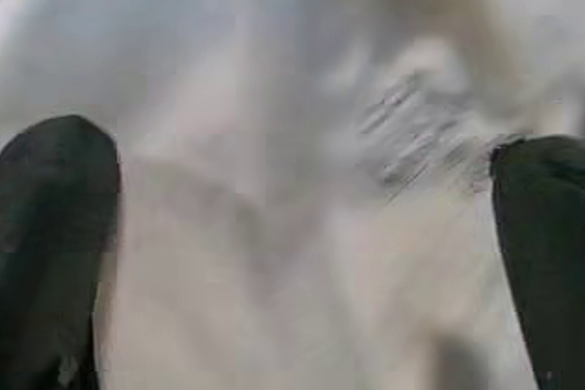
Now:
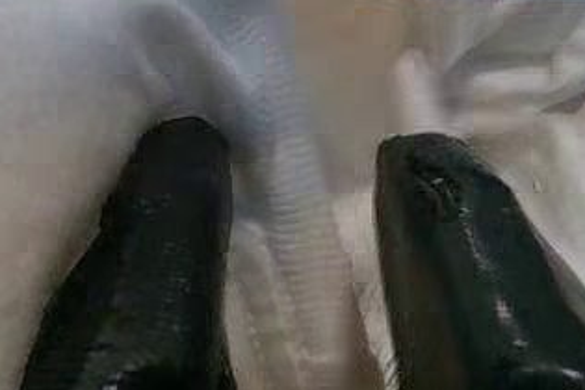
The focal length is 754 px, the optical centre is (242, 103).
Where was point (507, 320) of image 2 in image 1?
on the gripper
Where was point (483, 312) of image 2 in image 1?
on the gripper
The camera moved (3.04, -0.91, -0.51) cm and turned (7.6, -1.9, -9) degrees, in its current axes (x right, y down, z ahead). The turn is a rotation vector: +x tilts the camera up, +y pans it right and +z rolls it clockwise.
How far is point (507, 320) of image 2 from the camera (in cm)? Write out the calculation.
Match in image 1: it moves with the camera, so can't triangulate
Depth ≈ 6.2 cm
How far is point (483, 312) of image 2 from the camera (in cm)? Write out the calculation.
Match in image 1: it moves with the camera, so can't triangulate
Depth ≈ 6.3 cm
